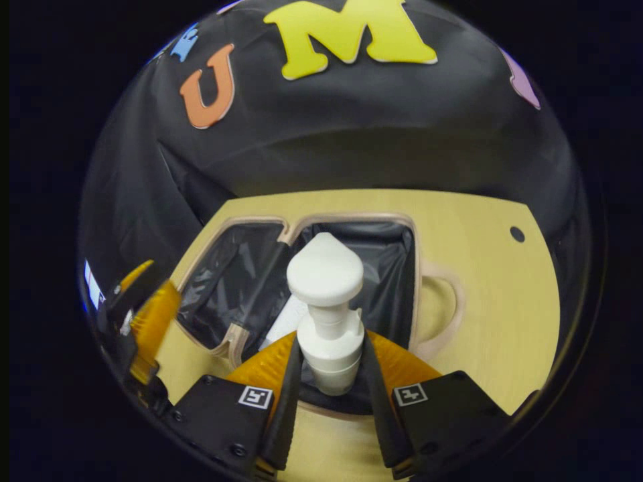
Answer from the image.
| the yellow wooden table at pixel (491, 294) range from camera | 28cm. |
